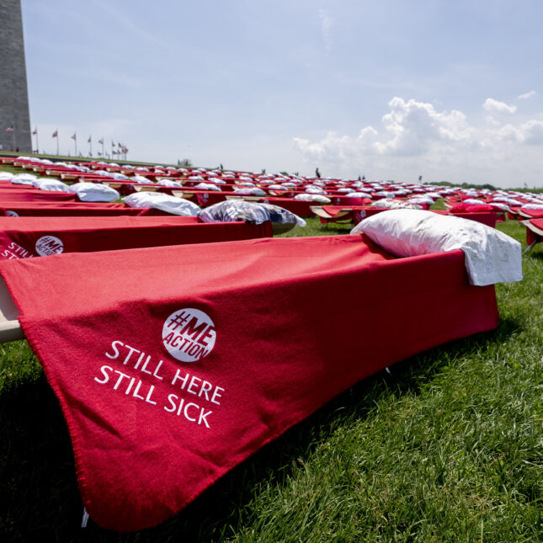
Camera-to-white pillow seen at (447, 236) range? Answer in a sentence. The white pillow seen at (447, 236) lies at roughly 159 cm from the camera.
